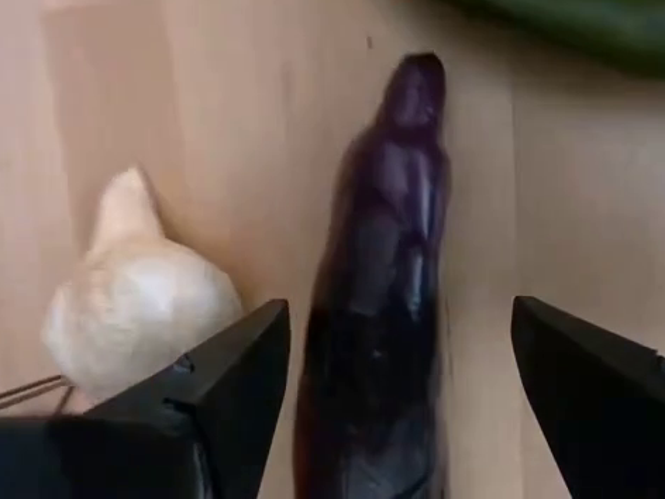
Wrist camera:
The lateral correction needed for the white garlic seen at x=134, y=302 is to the left.
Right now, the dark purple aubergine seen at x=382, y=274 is 17 millimetres from the gripper tips.
